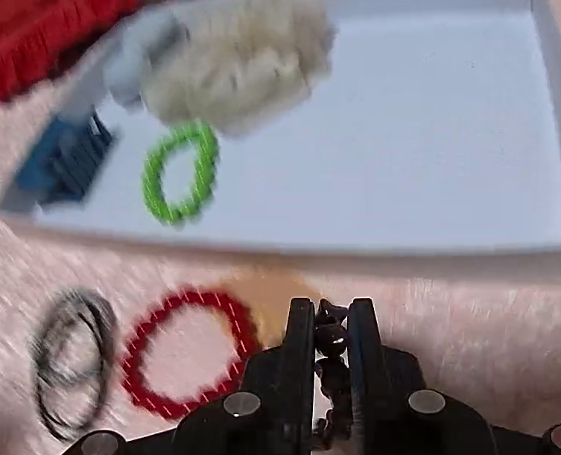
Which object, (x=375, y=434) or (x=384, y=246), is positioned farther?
(x=384, y=246)

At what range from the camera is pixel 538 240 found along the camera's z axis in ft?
0.555

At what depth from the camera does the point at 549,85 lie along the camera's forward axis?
8.31 inches

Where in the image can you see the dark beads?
(330, 386)

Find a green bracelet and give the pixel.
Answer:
(181, 182)

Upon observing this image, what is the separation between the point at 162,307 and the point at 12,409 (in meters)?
0.113

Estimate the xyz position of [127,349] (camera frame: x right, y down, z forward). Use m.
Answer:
(-0.073, 0.058, 0.204)

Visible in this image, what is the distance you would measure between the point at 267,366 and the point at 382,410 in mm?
25

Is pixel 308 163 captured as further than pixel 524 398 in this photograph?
Yes

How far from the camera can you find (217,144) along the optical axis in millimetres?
266

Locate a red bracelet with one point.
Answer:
(189, 357)

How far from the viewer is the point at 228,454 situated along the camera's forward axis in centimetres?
7.1

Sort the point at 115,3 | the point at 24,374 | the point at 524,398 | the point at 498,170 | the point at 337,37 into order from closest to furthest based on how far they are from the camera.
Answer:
1. the point at 524,398
2. the point at 498,170
3. the point at 24,374
4. the point at 337,37
5. the point at 115,3

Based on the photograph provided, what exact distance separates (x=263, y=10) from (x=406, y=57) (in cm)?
10.3

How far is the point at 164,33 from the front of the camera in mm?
322

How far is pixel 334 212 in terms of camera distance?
0.695ft

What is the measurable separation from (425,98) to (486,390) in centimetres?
15.8

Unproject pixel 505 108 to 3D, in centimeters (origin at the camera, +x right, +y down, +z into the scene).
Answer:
(11.7, -6.2, 21.4)

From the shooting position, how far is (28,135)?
0.375 meters

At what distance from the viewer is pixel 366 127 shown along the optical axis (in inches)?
9.31
